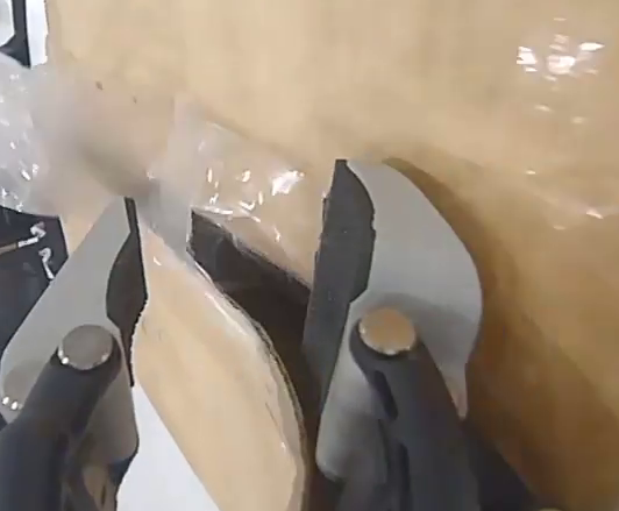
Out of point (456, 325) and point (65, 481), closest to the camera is point (65, 481).
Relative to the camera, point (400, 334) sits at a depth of 0.087 m.
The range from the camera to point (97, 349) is 0.083 m.
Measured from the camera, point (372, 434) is 0.086 m away.
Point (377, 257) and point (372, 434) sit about 0.028 m from each other.
